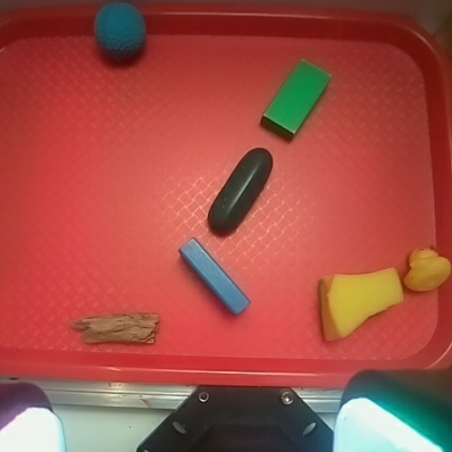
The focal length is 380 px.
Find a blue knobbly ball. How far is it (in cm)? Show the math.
Location: (120, 32)
Endpoints: (95, 32), (145, 32)
Apparent size = 145 − 95 = 50 px
Actual size ≈ 4.1 cm
Depth = focal length × actual size ÷ apparent size = 380 × 4.1 ÷ 50 = 31.2 cm
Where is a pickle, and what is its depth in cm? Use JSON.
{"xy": [240, 191], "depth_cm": 28.2}
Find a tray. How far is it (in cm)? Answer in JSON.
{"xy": [70, 160], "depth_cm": 31.1}
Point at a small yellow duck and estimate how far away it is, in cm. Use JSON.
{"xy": [428, 271], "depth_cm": 27.6}
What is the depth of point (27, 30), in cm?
31.6
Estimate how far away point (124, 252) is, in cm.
30.3
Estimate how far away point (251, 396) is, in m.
0.271
